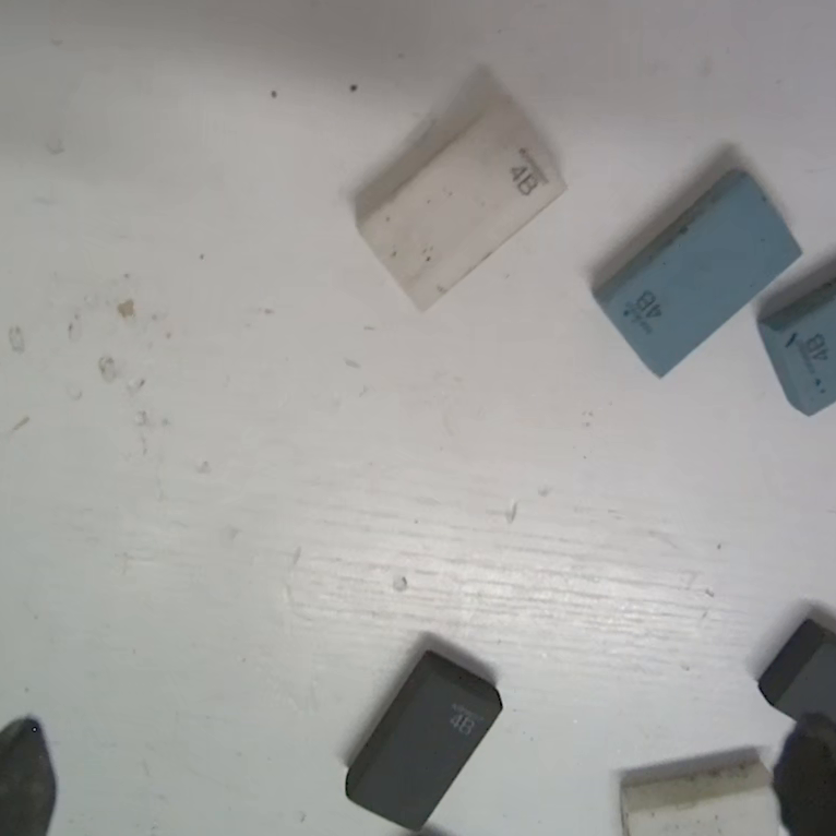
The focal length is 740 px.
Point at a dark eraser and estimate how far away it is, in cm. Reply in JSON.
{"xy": [444, 709], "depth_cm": 20.0}
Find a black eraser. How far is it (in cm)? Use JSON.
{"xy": [822, 678], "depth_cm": 20.5}
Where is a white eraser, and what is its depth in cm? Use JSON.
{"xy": [699, 819], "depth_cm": 21.4}
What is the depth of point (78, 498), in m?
0.188
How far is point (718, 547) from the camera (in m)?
0.204
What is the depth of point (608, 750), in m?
0.218
